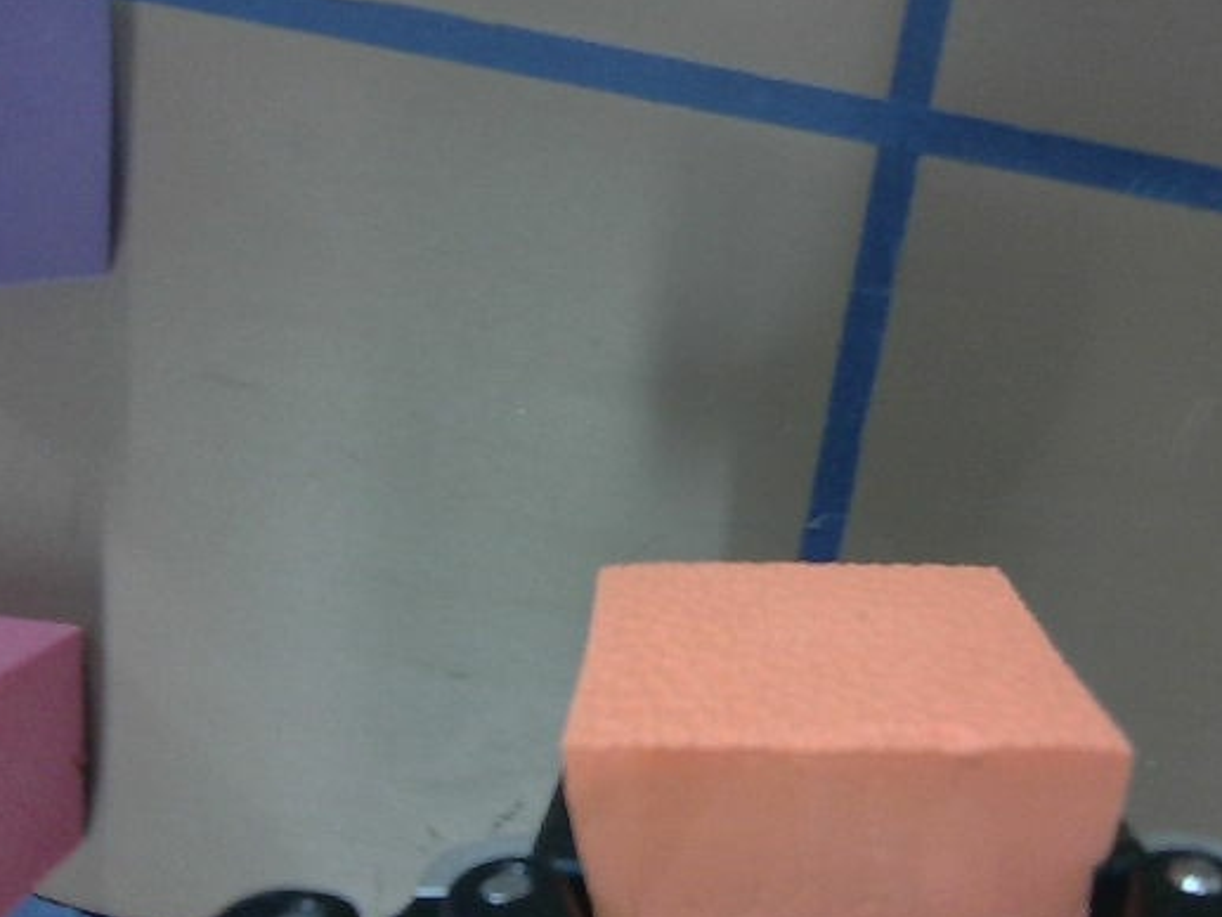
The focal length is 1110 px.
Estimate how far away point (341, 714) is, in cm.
28.2
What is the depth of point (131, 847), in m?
0.29
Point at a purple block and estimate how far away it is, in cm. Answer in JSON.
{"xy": [39, 83], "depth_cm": 21.8}
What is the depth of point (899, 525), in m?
0.27
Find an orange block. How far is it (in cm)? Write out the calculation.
Location: (847, 781)
Opposite edges: (573, 823), (1116, 823)
Apparent size = 1116 - 573 = 543 px
Real size ≈ 5.8 cm
Depth = focal length × real size / apparent size = 1110 × 5.8 / 543 = 11.9 cm
